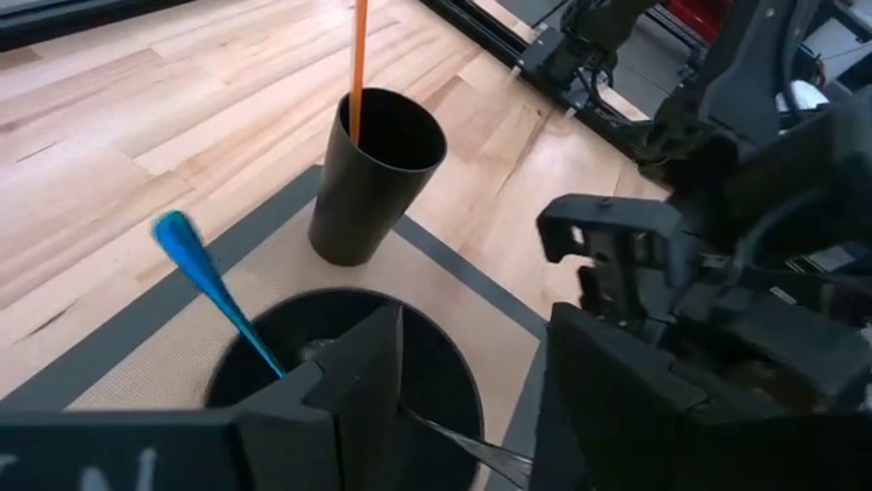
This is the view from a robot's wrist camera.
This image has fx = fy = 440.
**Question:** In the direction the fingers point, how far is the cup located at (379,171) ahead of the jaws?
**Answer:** The cup located at (379,171): 0.172 m.

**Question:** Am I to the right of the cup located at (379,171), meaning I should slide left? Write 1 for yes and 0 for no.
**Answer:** 1

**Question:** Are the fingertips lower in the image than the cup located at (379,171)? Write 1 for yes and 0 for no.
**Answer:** 1.

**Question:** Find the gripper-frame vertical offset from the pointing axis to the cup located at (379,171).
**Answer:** Roughly 0.008 m up.

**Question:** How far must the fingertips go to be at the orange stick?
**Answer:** I'd put it at 0.219 m.

